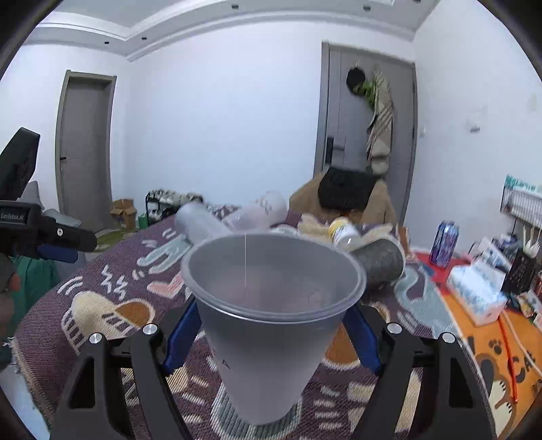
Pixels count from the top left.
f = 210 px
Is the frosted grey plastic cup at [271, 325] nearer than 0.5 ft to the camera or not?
yes
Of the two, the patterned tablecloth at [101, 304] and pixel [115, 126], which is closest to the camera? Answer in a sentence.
The nearer one is the patterned tablecloth at [101, 304].
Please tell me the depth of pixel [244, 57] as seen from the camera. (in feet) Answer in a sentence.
It's 4.6 ft away.
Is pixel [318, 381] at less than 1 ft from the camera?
yes
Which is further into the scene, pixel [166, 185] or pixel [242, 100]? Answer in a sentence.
It's pixel [166, 185].
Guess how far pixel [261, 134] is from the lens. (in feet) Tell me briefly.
5.5 ft, roughly.
